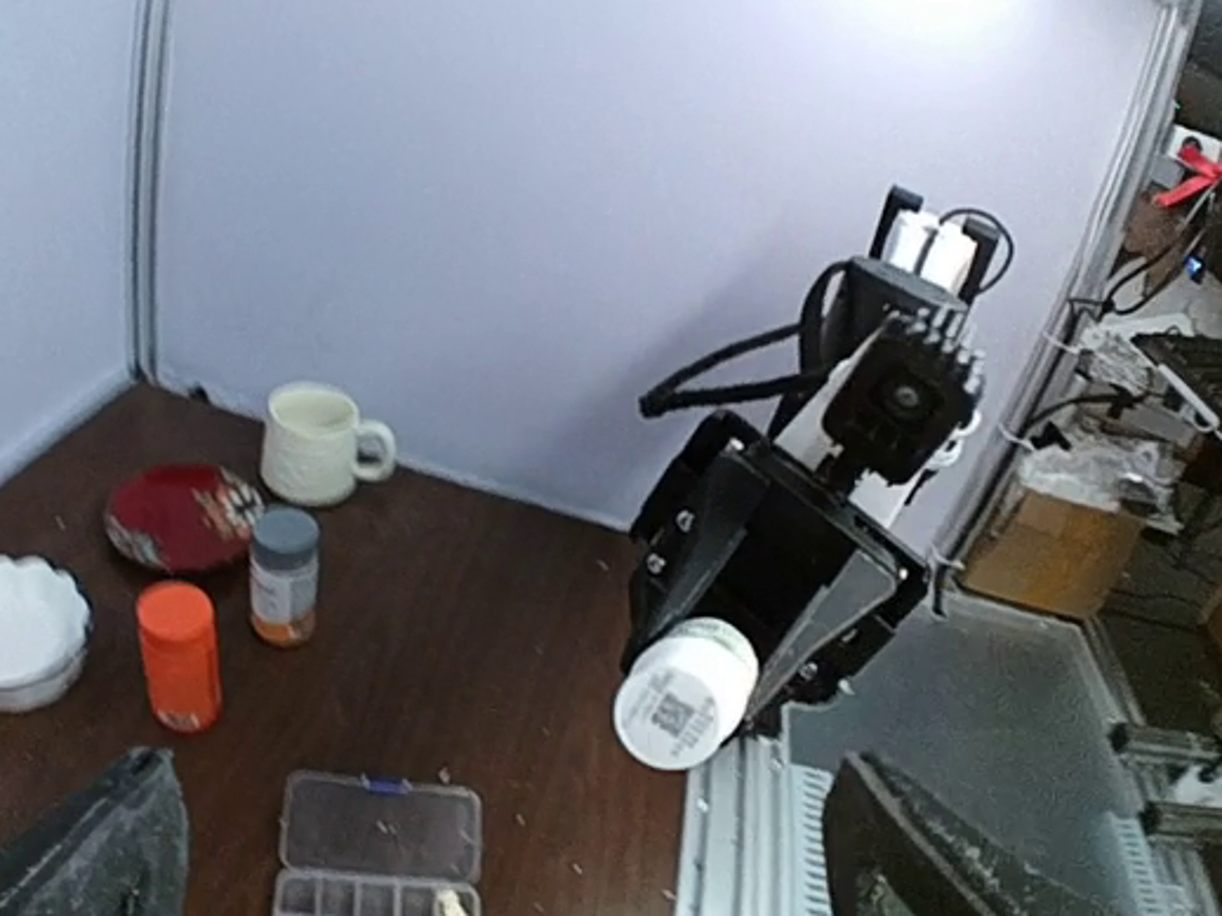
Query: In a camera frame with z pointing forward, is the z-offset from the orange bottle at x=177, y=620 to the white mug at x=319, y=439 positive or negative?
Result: Positive
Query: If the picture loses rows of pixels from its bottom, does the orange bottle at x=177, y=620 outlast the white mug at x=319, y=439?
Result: No
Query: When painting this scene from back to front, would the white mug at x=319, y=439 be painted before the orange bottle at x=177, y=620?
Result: Yes
